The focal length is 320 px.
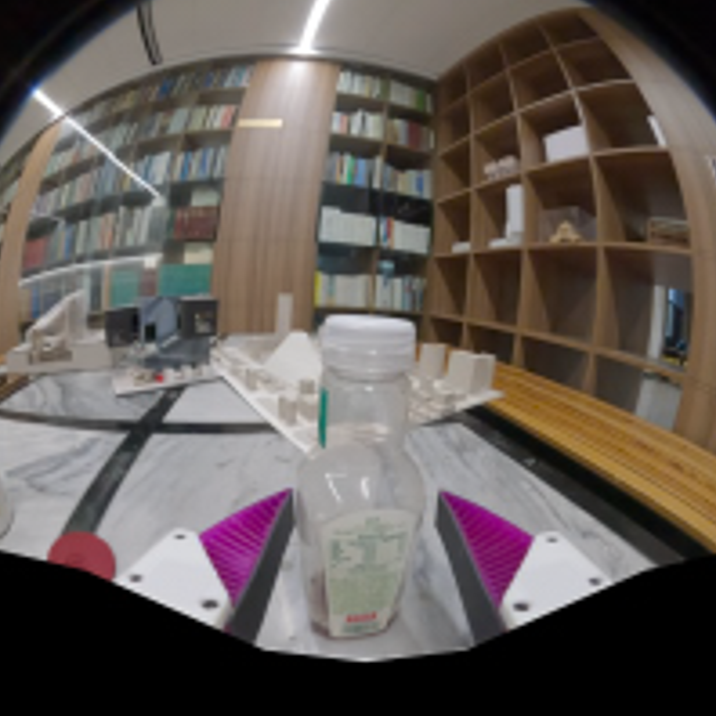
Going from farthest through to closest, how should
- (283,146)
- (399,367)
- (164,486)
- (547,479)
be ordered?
1. (283,146)
2. (547,479)
3. (164,486)
4. (399,367)

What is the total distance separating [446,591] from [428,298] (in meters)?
2.55

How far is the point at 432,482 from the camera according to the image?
0.36 metres

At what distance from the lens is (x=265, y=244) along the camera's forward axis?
2123 mm

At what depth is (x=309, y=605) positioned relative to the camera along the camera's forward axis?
15.3 centimetres

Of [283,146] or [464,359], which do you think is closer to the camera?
[464,359]

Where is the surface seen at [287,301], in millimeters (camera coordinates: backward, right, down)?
(-1146, -262, -210)

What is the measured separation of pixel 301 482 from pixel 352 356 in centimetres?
6.6

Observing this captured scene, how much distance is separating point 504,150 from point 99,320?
3380mm

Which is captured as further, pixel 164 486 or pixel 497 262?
pixel 497 262

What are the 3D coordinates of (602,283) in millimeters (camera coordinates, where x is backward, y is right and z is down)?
(-1069, 1088, -353)

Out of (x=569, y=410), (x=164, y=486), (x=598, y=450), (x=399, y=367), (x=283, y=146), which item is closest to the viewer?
(x=399, y=367)

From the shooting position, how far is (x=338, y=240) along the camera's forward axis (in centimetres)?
228.2

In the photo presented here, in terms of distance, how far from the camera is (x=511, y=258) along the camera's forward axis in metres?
1.85

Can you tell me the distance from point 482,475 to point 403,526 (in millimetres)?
297

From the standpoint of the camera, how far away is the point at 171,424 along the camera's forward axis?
45.6 cm

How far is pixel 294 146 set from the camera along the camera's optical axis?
6.617 ft

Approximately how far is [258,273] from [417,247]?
4.199 feet

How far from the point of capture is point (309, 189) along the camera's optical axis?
2127mm

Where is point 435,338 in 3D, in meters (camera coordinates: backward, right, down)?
(-2.636, 0.659, -0.174)

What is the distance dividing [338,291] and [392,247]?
0.56 metres

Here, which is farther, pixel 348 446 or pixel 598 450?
pixel 598 450

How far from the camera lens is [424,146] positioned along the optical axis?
2308 millimetres
